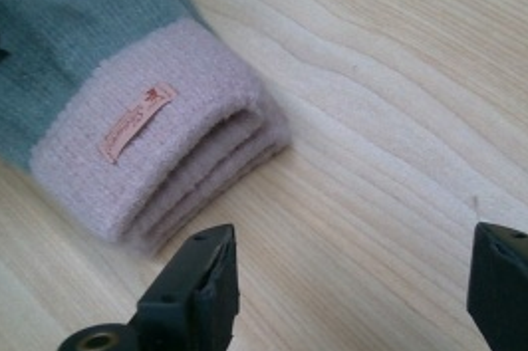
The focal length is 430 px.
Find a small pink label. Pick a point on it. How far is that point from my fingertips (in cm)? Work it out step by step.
Where the fingertips would meet: pixel (351, 249), depth ≈ 11.2 cm
Small pink label: pixel (161, 94), depth ≈ 14.6 cm
Ahead = object depth - fingertip depth = 14.6 - 11.2 = 3.4 cm
Right of the fingertips ≈ -6.1 cm
Down from the fingertips ≈ -5.1 cm
Total distance = √(ahead² + right² + down²) = √(3.4² + (-6.1)² + (-5.1)²) = 8.6 cm
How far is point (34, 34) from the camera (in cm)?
18.4
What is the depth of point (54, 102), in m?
0.173
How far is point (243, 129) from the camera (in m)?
0.158
